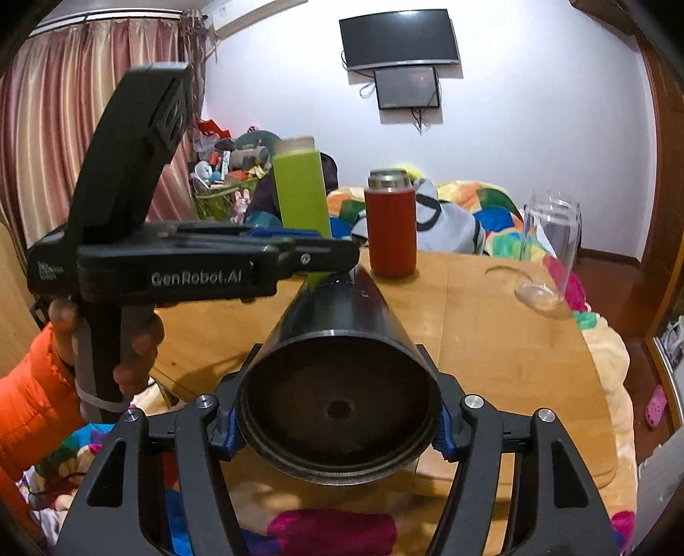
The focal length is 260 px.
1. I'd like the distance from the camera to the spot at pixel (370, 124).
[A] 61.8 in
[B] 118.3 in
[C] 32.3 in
A
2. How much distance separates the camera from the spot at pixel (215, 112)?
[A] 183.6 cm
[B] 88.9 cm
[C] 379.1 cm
A
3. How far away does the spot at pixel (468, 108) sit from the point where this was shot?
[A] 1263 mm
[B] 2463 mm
A
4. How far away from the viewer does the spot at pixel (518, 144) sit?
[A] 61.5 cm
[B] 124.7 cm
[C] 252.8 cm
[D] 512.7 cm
B
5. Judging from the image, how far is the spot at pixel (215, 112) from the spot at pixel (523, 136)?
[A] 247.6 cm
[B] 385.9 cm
A
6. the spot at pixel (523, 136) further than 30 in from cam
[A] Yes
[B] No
A
